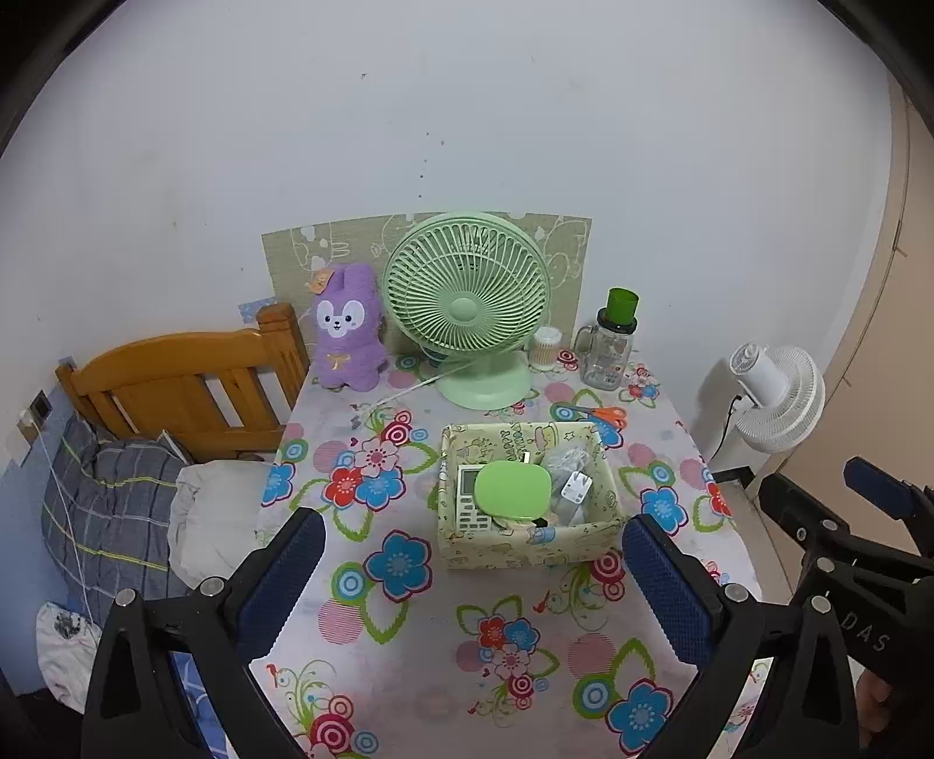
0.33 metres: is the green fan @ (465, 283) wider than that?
no
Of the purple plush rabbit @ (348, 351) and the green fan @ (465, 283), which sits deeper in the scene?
purple plush rabbit
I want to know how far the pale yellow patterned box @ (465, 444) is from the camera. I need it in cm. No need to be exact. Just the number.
46
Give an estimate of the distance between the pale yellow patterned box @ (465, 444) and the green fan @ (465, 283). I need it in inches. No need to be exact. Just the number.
8
